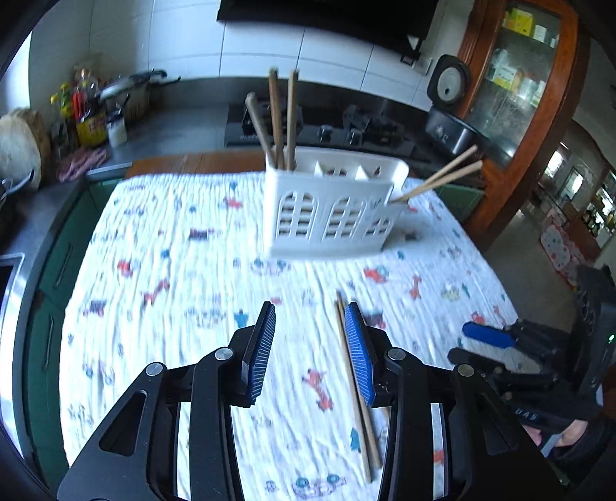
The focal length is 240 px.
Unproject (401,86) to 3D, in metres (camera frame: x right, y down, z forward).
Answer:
(0.468, -0.837, 0.953)

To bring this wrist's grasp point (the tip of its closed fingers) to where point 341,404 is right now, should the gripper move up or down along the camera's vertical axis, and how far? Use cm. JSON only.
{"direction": "down", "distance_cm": 13.5}

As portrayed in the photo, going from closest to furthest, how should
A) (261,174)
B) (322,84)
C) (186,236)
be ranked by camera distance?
1. (186,236)
2. (261,174)
3. (322,84)

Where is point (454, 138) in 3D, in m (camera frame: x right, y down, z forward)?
(0.619, -0.477, 0.806)

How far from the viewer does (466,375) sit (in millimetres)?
61

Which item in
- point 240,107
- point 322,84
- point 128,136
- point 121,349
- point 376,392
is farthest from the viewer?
point 322,84

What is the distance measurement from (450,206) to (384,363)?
39.96 inches

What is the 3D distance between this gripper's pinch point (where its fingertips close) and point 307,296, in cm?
17.5

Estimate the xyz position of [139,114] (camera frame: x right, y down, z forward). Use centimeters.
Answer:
(-64.6, -50.5, 61.0)

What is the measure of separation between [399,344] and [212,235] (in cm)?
31.1

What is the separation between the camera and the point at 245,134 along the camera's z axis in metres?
0.626

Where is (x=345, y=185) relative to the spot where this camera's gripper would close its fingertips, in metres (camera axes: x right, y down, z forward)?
(0.038, -0.104, 0.121)

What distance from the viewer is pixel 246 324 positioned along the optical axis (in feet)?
0.856

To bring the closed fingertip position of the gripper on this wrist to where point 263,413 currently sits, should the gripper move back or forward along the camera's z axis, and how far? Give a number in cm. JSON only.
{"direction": "forward", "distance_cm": 6.8}

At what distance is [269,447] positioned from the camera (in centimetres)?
17.4

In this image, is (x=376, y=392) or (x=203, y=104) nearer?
(x=376, y=392)

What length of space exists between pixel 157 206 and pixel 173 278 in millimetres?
168

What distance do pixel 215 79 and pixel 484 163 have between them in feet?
4.231

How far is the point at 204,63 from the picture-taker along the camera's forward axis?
0.682m

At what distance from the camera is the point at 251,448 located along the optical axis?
0.170m

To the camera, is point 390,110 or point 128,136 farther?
point 390,110

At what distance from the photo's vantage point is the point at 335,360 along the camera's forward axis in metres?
0.253

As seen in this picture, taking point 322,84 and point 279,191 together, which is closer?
point 279,191

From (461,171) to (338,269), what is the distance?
0.220m

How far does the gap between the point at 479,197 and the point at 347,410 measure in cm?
109.7

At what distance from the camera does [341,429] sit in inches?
7.83

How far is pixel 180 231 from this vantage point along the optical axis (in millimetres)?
334
